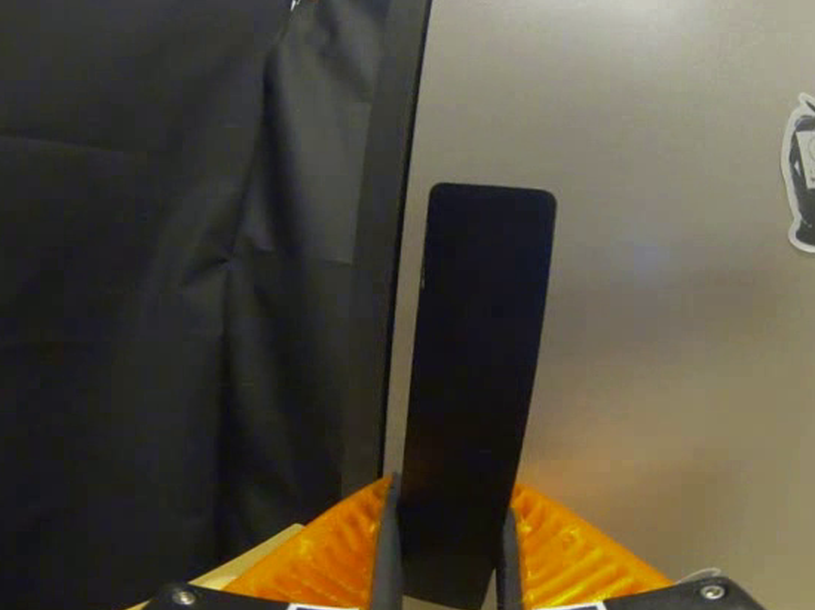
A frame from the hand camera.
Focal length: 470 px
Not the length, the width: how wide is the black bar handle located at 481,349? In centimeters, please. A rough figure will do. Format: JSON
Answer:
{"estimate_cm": 3}
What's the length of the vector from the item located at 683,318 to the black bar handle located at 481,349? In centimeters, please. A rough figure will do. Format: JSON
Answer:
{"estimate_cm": 7}
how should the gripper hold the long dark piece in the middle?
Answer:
squeeze it from both sides
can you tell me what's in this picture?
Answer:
a gripper with orange fingers is around a long flat black piece in front of a greyish metallic surface, with black fabric-like material hanging on the left.
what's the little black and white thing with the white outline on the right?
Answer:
a sticker or magnet
